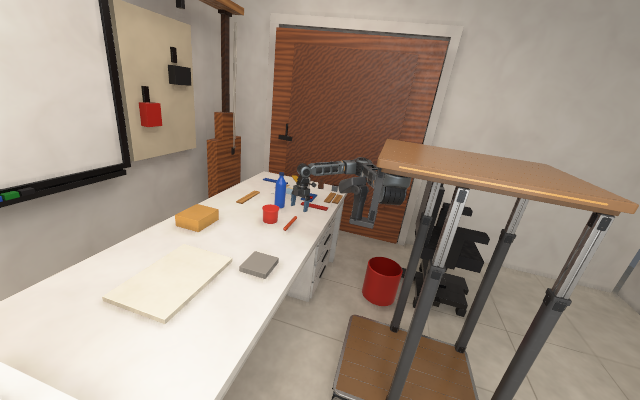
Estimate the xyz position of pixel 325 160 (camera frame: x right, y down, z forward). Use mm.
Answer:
(60, -430, 2974)

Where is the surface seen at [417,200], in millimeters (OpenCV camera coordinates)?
(1087, 6, 3041)

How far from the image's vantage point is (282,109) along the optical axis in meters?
2.959

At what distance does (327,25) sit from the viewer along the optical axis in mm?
2662

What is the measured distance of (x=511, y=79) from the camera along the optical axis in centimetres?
245.4

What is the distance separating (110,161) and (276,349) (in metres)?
1.778

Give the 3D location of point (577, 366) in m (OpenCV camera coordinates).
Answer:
(1.789, 1.157, 1.896)

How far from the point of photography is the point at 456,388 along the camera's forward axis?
149.0cm

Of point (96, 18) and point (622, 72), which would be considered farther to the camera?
point (622, 72)

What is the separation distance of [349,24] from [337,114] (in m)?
0.831

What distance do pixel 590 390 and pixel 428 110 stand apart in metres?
2.324

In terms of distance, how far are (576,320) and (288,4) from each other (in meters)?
3.948

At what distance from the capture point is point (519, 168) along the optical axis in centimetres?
109.8

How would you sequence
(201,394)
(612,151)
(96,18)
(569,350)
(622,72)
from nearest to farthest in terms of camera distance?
(201,394)
(96,18)
(569,350)
(622,72)
(612,151)

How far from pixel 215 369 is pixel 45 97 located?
1.824 metres

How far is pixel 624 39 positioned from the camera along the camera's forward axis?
2170mm

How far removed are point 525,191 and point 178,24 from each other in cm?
275.7

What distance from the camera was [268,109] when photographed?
122.32 inches

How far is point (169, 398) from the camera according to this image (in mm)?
714

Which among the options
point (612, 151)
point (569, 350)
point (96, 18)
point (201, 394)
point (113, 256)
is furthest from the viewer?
point (612, 151)

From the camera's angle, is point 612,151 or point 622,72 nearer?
point 622,72

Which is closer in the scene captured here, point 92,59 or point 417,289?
point 92,59

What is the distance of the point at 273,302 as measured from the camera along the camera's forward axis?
107.4 cm
